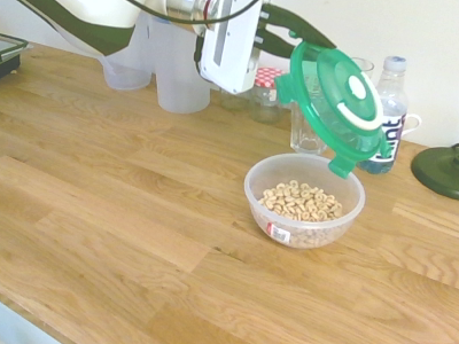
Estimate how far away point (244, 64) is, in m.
0.571
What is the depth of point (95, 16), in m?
0.515
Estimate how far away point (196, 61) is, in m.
0.632
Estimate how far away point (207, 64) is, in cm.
60.6
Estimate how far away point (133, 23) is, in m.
0.562
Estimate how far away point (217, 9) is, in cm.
56.8
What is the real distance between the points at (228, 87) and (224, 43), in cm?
6.0
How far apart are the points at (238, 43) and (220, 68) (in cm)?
4.6
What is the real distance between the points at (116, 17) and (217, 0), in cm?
12.8
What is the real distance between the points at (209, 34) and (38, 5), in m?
0.221
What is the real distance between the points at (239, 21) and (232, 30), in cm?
1.6
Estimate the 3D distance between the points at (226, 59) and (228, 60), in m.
0.004
